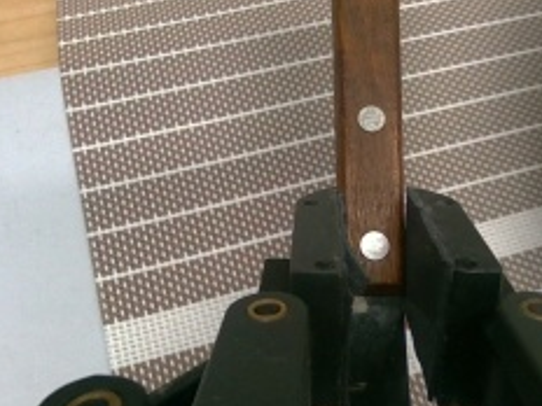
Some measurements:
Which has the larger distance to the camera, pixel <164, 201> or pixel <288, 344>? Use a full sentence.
Seen from the camera, of pixel <164, 201> and pixel <288, 344> the further one is pixel <164, 201>.
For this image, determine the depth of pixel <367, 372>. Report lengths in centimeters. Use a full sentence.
Looking through the camera, pixel <367, 372> is about 8.7 cm away.
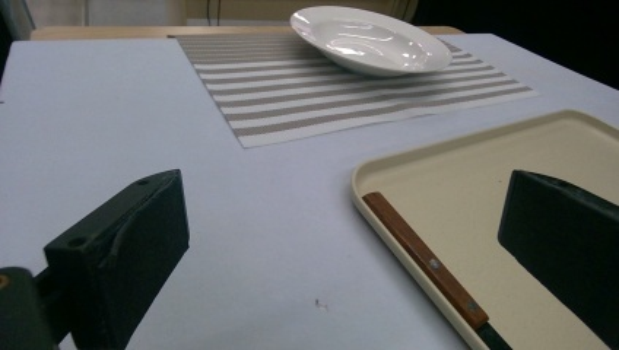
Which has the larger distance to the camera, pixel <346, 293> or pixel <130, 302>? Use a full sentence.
Seen from the camera, of pixel <346, 293> and pixel <130, 302> the further one is pixel <346, 293>.
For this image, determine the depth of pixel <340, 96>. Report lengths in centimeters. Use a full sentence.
Looking through the camera, pixel <340, 96> is about 34.1 cm away.
